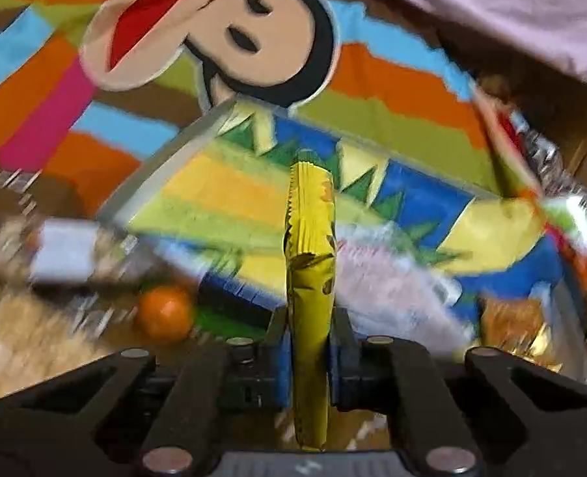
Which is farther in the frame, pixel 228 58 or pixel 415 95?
pixel 415 95

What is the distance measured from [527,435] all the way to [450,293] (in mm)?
323

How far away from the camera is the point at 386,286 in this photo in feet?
1.13

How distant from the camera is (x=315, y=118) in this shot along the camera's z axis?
51.7cm

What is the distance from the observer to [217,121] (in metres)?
0.46

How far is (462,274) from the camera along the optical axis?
0.40 m

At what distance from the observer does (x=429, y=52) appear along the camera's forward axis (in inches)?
24.50

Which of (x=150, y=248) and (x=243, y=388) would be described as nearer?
(x=243, y=388)

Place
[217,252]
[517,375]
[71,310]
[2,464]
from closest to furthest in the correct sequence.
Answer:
[2,464] < [517,375] < [71,310] < [217,252]

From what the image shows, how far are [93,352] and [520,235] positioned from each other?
405 mm

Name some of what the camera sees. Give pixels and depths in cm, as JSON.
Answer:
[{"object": "orange fruit", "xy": [166, 312], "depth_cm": 25.6}, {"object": "pale noodle-like pack", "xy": [0, 349], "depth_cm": 17.5}, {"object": "yellow snack packet", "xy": [309, 272], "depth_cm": 10.9}, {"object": "striped cartoon blanket", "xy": [209, 30], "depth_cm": 51.1}, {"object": "colourful rectangular tray", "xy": [202, 200], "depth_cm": 38.1}]

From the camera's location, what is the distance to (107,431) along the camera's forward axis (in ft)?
0.23

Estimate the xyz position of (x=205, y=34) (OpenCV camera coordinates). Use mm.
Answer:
(-101, -230, 507)

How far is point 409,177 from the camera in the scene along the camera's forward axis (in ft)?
1.56

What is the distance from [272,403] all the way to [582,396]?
6.4 cm

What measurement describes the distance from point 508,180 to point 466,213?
0.10 m

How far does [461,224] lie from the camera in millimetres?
464

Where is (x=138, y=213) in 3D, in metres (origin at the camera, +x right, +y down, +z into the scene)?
(-0.114, -0.018, 0.343)
